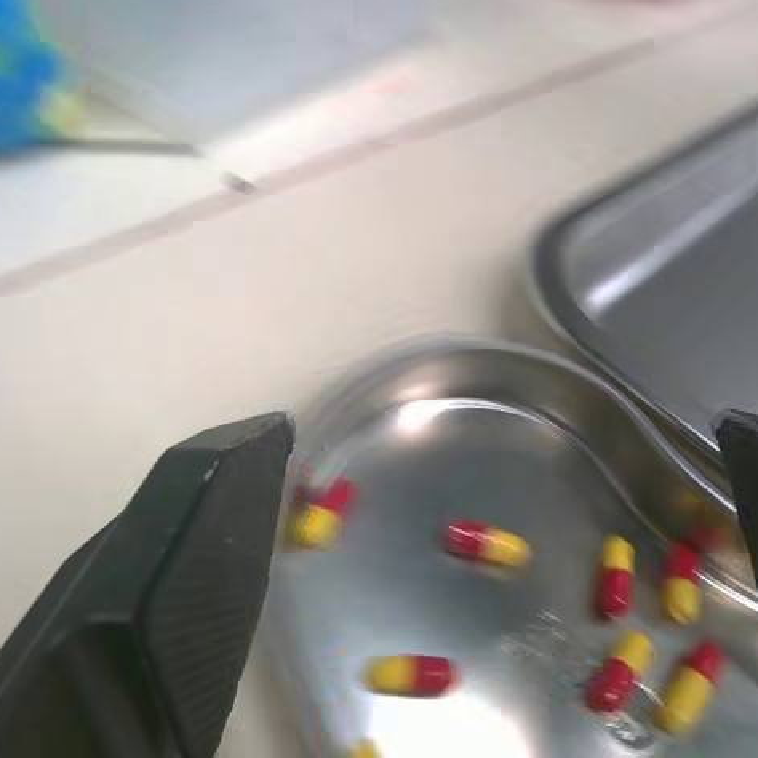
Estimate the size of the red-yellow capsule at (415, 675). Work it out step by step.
Physical span ≈ 2.0 cm
Edge pixels: (368, 671), (454, 679)
Span in pixels = √((454 − 368)² + (679 − 671)²) = 86 px
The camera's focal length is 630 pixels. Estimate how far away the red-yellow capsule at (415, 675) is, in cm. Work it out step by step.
Distance from the camera = focal length × physical span / span in pixels = 630 × 2.0 / 86 = 14.7 cm
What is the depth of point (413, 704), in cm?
14.0
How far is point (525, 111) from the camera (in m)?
0.322
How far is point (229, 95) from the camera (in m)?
0.244
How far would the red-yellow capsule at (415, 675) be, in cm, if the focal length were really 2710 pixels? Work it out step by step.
Distance from the camera = focal length × physical span / span in pixels = 2710 × 2.0 / 86 = 63.0 cm
